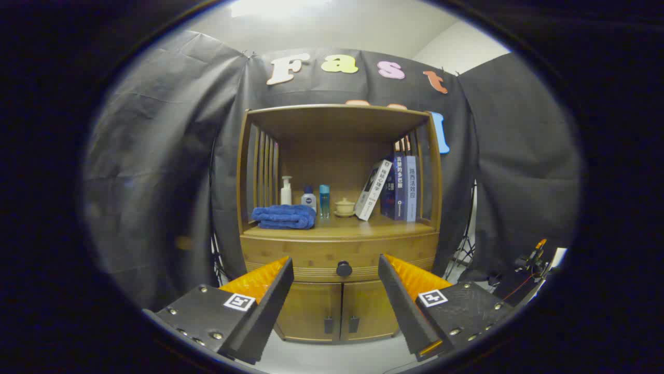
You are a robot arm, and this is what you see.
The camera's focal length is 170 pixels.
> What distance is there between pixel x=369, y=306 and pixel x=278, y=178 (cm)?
67.2
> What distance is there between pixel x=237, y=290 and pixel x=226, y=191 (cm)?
78.6
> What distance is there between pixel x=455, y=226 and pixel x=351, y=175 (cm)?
84.0
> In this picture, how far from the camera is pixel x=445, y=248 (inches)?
37.3
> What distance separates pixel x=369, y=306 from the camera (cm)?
39.8
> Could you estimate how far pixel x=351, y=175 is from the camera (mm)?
763
